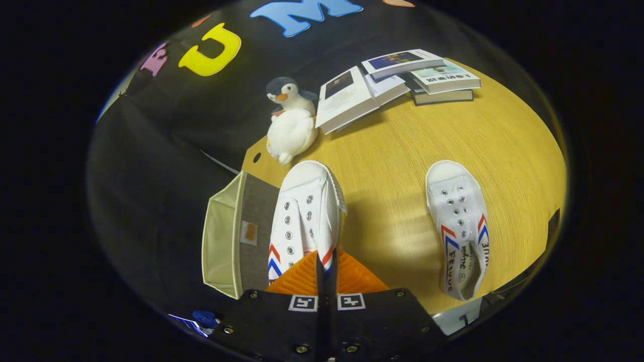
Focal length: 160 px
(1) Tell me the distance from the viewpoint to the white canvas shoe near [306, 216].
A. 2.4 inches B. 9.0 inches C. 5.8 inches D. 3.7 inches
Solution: C
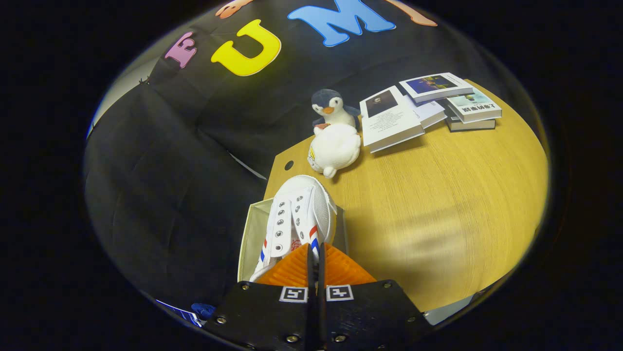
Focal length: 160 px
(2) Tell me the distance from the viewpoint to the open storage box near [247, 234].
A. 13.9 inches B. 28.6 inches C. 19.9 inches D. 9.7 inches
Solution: A
